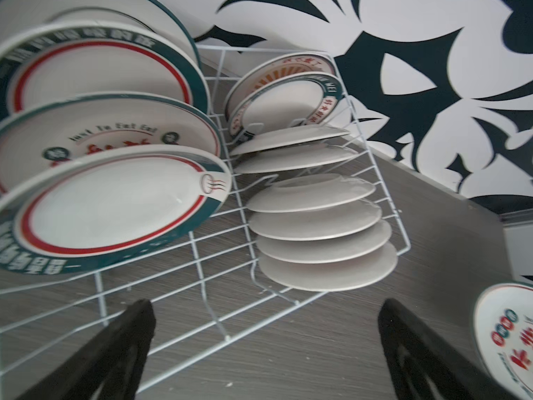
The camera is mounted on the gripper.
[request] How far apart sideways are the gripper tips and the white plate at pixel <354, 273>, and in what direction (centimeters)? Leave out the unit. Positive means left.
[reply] -9.5
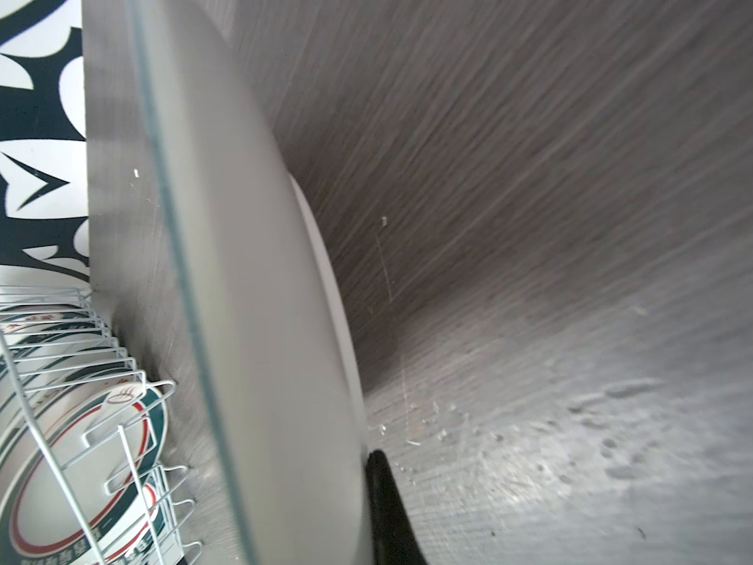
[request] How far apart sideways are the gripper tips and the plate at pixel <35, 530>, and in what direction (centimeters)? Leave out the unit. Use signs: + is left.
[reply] 30.8
